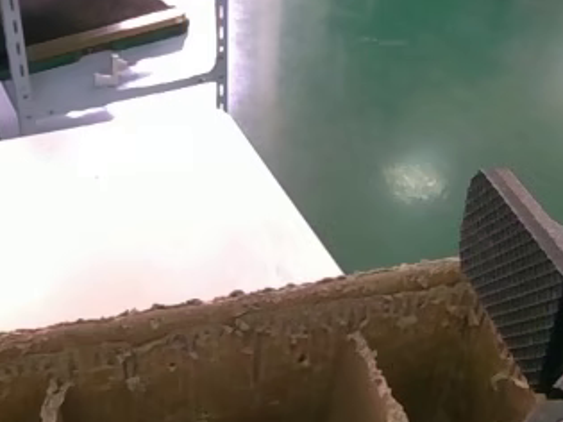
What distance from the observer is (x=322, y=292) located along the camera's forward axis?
0.486 metres

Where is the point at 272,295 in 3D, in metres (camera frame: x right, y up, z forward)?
(-0.007, -0.050, 0.482)

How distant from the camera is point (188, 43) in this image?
1933 millimetres

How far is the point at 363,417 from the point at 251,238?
1.646ft

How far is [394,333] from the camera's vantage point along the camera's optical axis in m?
0.514

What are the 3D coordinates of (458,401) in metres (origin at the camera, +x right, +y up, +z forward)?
(0.111, -0.122, 0.543)

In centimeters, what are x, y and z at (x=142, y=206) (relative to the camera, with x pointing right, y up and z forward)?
(-17.9, 0.6, 98.3)

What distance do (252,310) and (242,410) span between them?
0.073 meters

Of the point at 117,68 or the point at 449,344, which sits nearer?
the point at 449,344

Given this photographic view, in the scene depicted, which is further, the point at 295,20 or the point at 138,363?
the point at 295,20

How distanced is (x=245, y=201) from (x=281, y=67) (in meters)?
1.617

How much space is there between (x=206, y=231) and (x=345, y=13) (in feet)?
6.925

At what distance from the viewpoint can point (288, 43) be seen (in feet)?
8.797

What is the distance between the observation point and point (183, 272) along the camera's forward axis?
2.949 ft

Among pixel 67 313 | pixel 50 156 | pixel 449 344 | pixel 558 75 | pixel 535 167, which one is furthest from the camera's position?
pixel 558 75

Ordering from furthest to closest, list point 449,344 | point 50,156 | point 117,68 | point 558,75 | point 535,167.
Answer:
point 558,75
point 535,167
point 117,68
point 50,156
point 449,344

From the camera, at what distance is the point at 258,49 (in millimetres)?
2658

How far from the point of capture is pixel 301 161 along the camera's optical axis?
7.124 ft

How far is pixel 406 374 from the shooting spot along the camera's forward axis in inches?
21.04

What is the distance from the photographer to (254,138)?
2.237 m

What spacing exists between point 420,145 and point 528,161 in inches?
11.09

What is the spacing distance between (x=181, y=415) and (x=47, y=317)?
15.12 inches

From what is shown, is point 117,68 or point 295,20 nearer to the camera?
point 117,68
